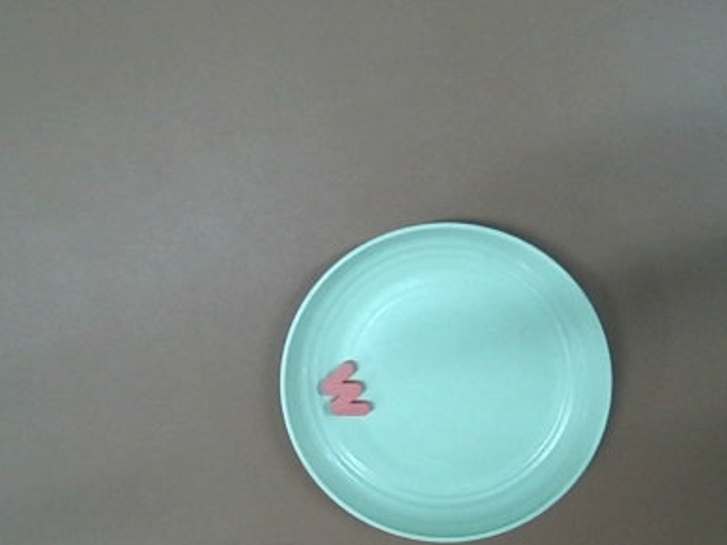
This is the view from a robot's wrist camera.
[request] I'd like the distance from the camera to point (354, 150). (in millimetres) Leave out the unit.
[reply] 449
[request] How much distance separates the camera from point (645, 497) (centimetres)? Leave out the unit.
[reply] 45.6
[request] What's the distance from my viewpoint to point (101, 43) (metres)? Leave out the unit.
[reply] 0.456
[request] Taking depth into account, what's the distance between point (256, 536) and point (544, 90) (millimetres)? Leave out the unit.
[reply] 341
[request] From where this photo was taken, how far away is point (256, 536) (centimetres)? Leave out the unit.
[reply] 48.0
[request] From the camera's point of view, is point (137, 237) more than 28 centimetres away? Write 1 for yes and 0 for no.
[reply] 1
